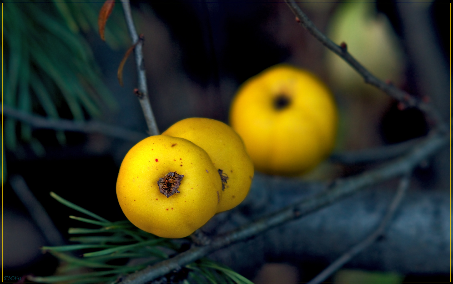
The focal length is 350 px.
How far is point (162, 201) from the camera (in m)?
0.12
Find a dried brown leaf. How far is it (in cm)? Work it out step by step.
Location: (123, 63)
Edges: (119, 84), (136, 41)
Span in pixels = sqrt((136 - 119)**2 + (84 - 41)**2) = 46 px
Actual span ~ 1.8 cm
Distance = focal length * actual span / span in pixels = 350 * 1.8 / 46 = 13.7 cm
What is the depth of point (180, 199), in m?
0.12
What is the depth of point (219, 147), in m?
0.14
